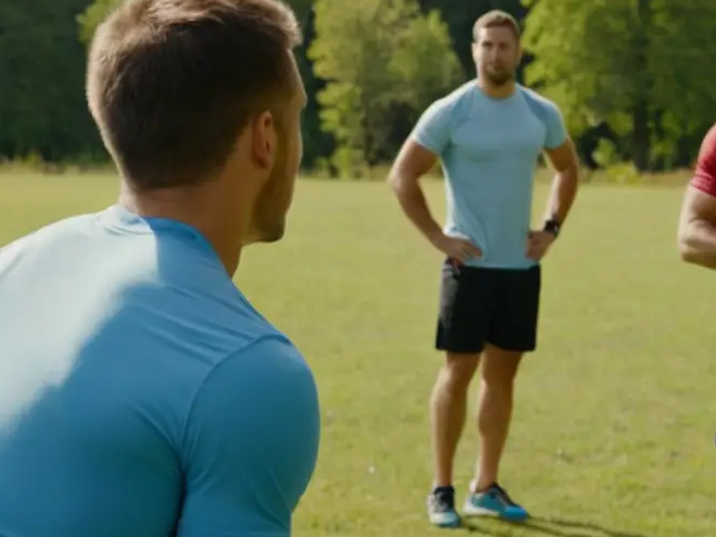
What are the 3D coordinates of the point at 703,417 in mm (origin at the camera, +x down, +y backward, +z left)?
(1073, -10252, -2482)

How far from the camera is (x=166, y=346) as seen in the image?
6.84ft

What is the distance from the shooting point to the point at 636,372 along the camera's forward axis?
39.3 feet

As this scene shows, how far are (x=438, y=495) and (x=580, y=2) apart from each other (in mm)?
48332

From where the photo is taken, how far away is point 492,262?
777 cm

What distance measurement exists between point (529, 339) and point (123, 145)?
18.5 feet

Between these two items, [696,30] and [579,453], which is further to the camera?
[696,30]

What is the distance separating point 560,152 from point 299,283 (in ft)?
31.3

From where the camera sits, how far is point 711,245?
214 inches

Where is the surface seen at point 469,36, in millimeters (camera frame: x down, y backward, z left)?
(-11791, -72553, -5689)

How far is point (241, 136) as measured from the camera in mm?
2300

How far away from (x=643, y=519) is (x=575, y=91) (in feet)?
156

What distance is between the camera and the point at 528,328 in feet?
25.4

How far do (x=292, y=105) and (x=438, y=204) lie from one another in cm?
2694

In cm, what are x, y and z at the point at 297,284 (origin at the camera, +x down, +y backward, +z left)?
(19, -1742, 73)

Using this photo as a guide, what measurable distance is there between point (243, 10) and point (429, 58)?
57.1 meters

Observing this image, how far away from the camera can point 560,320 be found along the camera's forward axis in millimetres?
14936

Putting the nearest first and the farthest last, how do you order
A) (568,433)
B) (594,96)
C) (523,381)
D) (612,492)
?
(612,492) → (568,433) → (523,381) → (594,96)

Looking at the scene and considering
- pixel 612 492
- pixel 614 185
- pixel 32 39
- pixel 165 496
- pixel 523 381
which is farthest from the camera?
pixel 32 39

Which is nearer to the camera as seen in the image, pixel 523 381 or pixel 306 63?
pixel 523 381

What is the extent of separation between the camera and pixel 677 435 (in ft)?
31.7

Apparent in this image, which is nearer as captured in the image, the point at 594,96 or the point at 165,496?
the point at 165,496

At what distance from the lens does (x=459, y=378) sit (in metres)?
7.78
